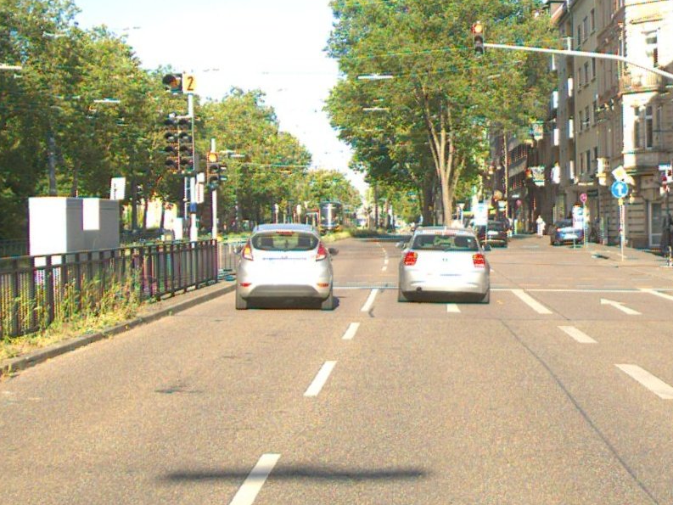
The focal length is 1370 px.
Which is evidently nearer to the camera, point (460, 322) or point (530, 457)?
point (530, 457)

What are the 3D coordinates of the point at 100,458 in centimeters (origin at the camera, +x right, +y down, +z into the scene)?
(-152, 127, 912)

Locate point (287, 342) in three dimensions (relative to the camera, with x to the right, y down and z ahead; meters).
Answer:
(-0.61, 1.09, 17.56)

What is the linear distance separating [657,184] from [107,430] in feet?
205

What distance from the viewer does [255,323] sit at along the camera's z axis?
67.6 feet

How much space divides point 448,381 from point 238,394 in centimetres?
212

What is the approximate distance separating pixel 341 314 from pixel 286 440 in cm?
1279

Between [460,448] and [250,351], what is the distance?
7047 millimetres

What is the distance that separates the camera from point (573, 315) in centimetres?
2285

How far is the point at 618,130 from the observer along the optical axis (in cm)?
7695

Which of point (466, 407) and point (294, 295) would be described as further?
point (294, 295)

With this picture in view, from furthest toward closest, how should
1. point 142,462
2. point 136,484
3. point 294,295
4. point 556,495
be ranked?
point 294,295
point 142,462
point 136,484
point 556,495

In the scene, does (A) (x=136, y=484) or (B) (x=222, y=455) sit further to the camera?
(B) (x=222, y=455)

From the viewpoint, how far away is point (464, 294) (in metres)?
28.4

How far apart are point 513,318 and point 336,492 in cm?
1418

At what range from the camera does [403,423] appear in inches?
419

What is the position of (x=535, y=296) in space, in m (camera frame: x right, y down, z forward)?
(4.17, 0.88, 28.48)

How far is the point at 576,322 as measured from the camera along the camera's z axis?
68.4 ft

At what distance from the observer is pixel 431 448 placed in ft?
30.7

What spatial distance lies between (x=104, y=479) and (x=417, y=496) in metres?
1.95

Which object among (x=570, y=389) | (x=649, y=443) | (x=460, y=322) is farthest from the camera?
(x=460, y=322)

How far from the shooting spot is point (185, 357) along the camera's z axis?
15.5 m

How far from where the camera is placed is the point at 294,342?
17.5 metres
